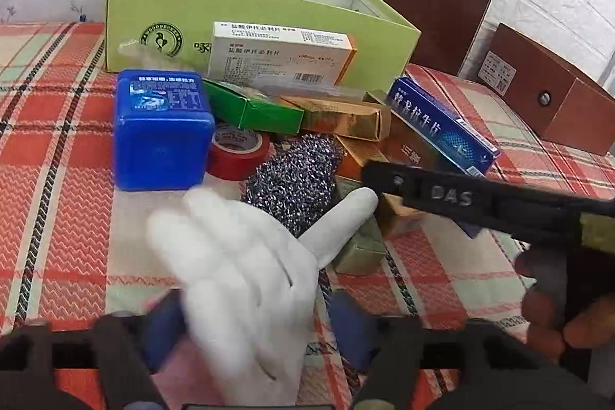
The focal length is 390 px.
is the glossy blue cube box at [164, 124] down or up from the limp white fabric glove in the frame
up
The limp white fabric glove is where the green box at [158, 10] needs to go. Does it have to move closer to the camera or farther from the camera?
closer
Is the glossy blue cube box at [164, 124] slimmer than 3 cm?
no
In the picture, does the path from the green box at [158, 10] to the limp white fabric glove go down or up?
down
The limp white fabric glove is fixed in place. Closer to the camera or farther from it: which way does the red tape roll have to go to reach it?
closer
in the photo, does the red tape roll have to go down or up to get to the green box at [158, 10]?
up
